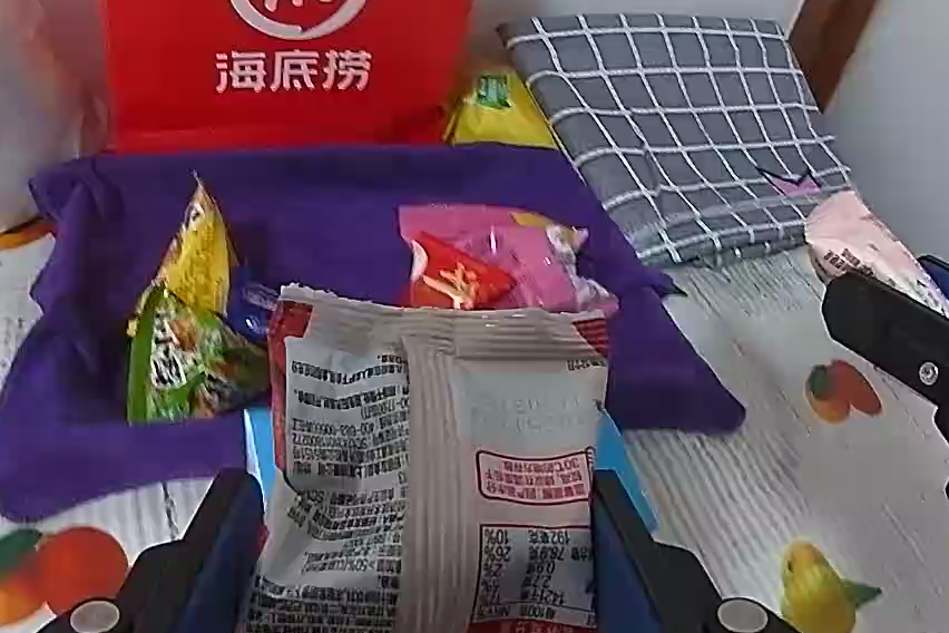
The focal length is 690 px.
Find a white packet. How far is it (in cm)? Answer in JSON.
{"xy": [424, 568], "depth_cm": 9.7}
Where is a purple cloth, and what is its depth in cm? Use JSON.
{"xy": [313, 216], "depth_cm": 43.3}
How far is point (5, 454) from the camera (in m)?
0.256
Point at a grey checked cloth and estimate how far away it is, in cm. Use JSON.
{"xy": [691, 120], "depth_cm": 53.2}
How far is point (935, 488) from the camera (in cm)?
35.8
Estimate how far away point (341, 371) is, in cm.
11.5
